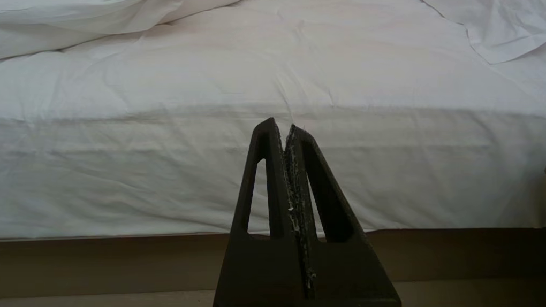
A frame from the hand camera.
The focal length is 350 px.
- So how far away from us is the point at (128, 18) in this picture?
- 54.9 cm.
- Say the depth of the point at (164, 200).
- 52.1 cm.
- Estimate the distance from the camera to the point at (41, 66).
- 50.5 cm.
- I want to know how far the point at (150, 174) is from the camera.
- 49.4 cm.
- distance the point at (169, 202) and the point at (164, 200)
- 0.9 cm.
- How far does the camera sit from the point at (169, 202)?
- 52.4 cm.
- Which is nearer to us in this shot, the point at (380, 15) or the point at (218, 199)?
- The point at (218, 199).
